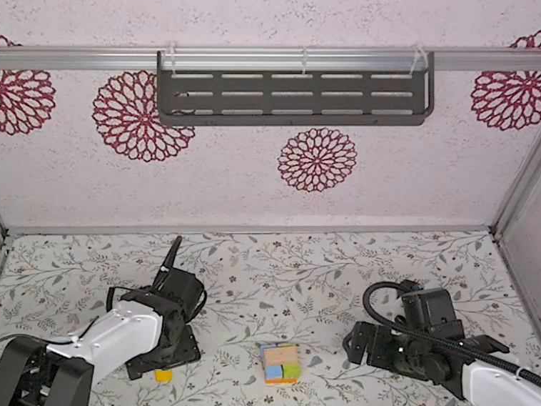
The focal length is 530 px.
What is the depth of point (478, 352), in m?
0.637
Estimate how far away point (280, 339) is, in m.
1.052
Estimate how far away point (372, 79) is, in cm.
96.2
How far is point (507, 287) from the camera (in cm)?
113.5
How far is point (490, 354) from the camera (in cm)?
63.0
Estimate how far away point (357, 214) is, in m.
1.269
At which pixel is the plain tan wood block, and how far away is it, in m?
(285, 355), 0.969 m
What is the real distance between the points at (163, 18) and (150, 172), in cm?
33.5
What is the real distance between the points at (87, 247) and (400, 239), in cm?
72.1
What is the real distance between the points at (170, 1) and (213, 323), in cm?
58.7
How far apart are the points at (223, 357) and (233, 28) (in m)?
0.596
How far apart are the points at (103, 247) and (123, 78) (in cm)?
38.4
